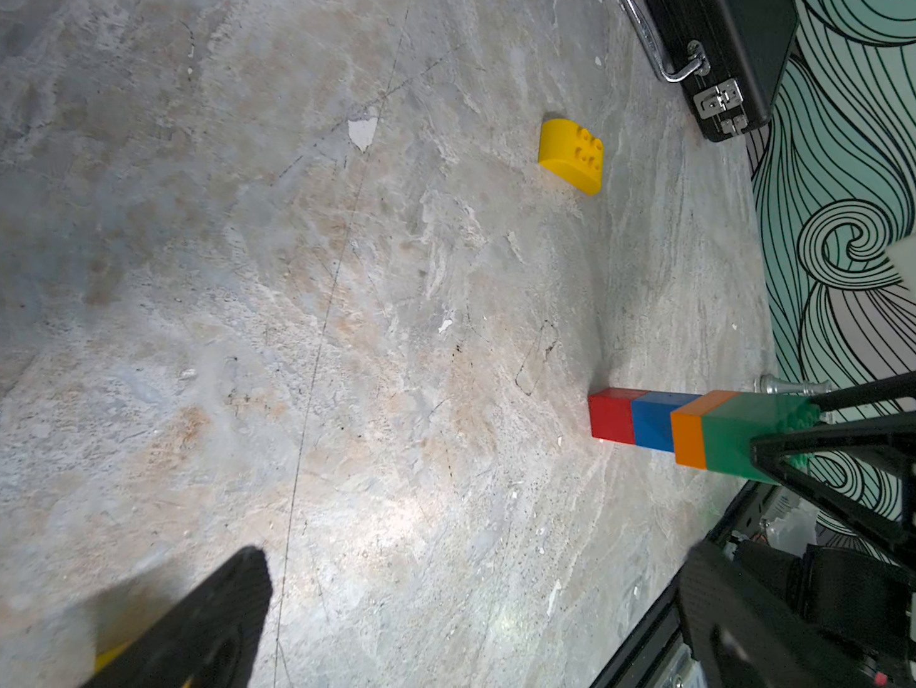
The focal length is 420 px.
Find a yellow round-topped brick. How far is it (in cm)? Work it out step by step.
Pixel: (571, 155)
Opposite edges: (540, 133), (602, 172)
Apparent size = sqrt((602 - 540)^2 + (172 - 133)^2) = 73 px
Actual size ≈ 5.7 cm
Distance = focal length * actual size / apparent size = 420 * 5.7 / 73 = 32.8 cm
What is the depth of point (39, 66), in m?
0.157
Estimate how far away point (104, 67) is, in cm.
16.9
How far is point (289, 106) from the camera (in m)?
0.211
